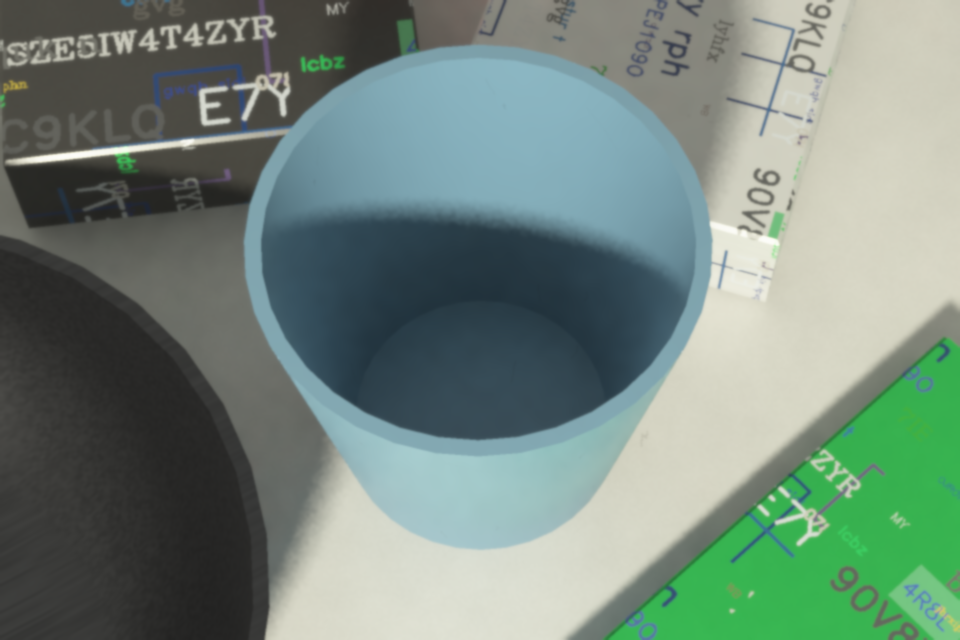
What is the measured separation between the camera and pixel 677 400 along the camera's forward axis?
0.450 metres

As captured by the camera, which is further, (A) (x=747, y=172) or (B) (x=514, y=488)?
(A) (x=747, y=172)

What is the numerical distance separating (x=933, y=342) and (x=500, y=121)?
0.114 metres

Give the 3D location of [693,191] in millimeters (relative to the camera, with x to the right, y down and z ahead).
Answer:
(39, -23, 381)

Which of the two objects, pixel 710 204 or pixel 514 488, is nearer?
pixel 514 488

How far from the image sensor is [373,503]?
440mm

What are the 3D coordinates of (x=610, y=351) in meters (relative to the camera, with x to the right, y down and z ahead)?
(0.027, 0.007, 0.438)

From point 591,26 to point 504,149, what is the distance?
58 millimetres

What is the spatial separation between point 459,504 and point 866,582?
8.7 cm

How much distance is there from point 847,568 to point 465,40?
155 millimetres

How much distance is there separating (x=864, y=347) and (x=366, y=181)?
0.390 ft

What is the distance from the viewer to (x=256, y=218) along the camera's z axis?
0.380 meters

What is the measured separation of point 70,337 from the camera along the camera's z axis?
42.3 centimetres

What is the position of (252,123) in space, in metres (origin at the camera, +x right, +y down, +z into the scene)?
(-0.049, -0.042, 0.448)

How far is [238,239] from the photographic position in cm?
46.8

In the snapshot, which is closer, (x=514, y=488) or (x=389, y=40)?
(x=514, y=488)

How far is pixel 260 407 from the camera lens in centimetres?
45.0

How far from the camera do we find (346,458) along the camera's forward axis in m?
0.407

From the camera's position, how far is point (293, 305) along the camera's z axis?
397 mm

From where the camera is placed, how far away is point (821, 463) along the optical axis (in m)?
0.432

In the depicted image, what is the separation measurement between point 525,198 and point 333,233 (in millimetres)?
41
